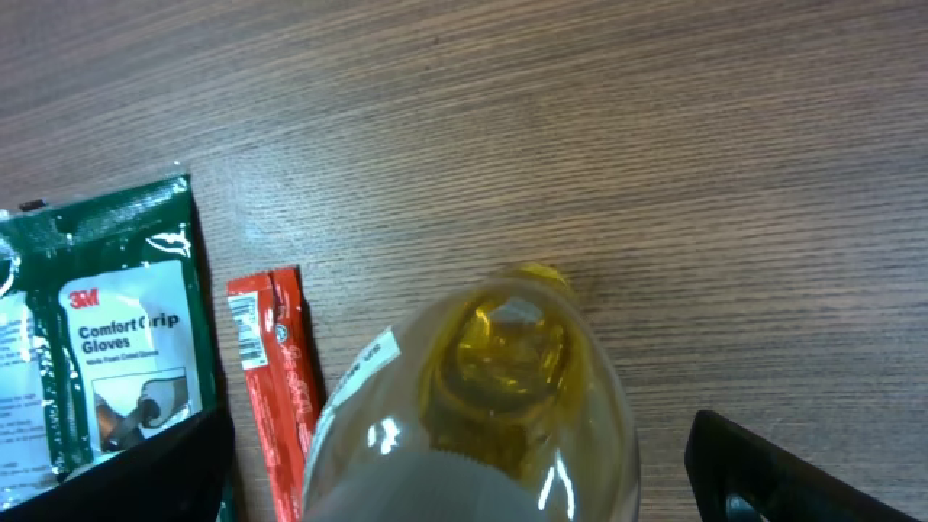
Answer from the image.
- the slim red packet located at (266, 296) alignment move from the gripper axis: 85 millimetres left / 28 millimetres down
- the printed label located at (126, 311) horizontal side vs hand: Left
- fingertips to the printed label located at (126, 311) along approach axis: 111 millimetres
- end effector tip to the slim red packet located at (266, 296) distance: 139 millimetres
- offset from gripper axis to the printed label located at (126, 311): 152 millimetres left / 38 millimetres down
